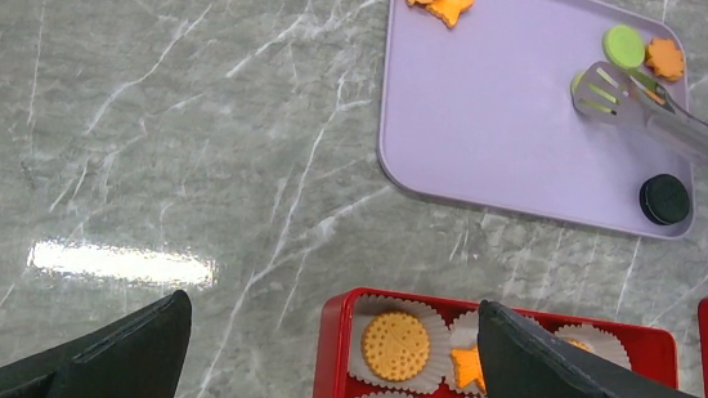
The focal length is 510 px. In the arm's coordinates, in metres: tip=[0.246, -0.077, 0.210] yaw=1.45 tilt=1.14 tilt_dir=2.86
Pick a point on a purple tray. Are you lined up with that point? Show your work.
Purple tray: at (509, 117)
Spot straight below the gripper: (250, 340)
Error right in the picture ≈ 0.205 m
Error up in the picture ≈ 0.191 m
Picture right, in the arm's axes = (cos(yaw), sin(yaw)) = (cos(1.45), sin(1.45)) = (0.121, 0.993)
Picture up, in the arm's axes = (-sin(yaw), cos(yaw)) = (-0.993, 0.121)
Move = error right × picture right + error up × picture up = 0.205 × (0.121, 0.993) + 0.191 × (-0.993, 0.121) = (-0.165, 0.227) m
Target = tip + move = (0.246, -0.077) + (-0.165, 0.227) = (0.081, 0.150) m
Distance to move = √((-0.165)² + 0.227²) = 0.281 m
Lined up (within 0.02 m)? 0.281 ≥ 0.02, so no
